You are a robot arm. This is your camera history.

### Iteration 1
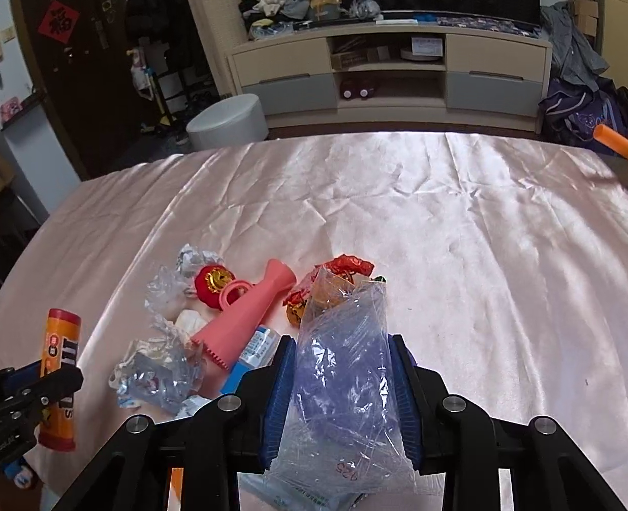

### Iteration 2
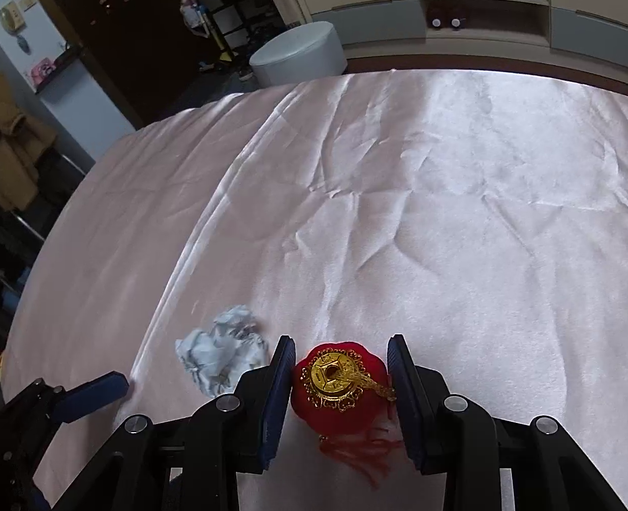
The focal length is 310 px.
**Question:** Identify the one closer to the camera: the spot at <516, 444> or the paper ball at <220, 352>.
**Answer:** Of the spot at <516, 444> and the paper ball at <220, 352>, the lower depth value goes to the spot at <516, 444>.

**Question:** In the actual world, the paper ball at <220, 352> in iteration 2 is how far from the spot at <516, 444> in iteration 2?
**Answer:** Taking depth into account, the paper ball at <220, 352> in iteration 2 and the spot at <516, 444> in iteration 2 are 117 millimeters apart.

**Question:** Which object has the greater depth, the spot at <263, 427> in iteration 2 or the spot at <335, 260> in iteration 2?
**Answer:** When the spot at <263, 427> in iteration 2 and the spot at <335, 260> in iteration 2 are compared by camera distance, the farther is the spot at <335, 260> in iteration 2.

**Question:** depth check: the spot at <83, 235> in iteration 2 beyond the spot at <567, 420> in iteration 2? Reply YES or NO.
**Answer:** YES.

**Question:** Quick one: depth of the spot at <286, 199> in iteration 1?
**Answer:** The distance between the camera and the spot at <286, 199> in iteration 1 comes out to 342 millimeters.

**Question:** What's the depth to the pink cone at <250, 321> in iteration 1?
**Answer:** The camera sees the pink cone at <250, 321> in iteration 1 at a depth of 213 millimeters.

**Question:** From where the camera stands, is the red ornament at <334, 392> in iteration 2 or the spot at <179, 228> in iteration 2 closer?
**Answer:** From the camera's viewpoint, the closer of the red ornament at <334, 392> in iteration 2 and the spot at <179, 228> in iteration 2 is the red ornament at <334, 392> in iteration 2.

